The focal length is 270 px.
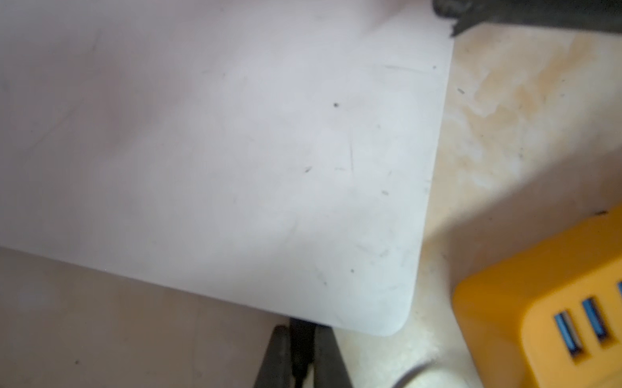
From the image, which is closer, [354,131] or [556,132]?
[354,131]

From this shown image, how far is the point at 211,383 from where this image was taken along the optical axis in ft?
0.307

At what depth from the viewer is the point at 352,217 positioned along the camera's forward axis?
0.301ft

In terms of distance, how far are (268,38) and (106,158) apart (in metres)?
0.066

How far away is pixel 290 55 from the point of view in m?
0.092

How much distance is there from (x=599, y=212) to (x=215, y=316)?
6.28 inches

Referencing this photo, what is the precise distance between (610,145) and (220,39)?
0.166m

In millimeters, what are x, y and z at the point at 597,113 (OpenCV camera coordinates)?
(124, -33, 121)

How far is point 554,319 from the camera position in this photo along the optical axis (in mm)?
80

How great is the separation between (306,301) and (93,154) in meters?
0.083

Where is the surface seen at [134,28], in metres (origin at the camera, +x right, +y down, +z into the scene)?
(-0.060, -0.053, 0.087)

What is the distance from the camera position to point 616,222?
104 mm

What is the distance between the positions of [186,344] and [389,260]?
0.076 m

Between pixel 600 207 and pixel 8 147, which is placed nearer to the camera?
pixel 8 147

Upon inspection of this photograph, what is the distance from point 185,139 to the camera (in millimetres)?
87

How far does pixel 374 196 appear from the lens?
0.093 metres

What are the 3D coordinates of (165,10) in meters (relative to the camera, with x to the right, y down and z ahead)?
(-0.050, -0.060, 0.089)

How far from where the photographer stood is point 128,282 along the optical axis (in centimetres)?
9.3

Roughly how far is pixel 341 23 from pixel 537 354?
0.112 m

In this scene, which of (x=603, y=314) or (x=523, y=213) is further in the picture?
(x=523, y=213)

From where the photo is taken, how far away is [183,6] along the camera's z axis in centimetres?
8.9
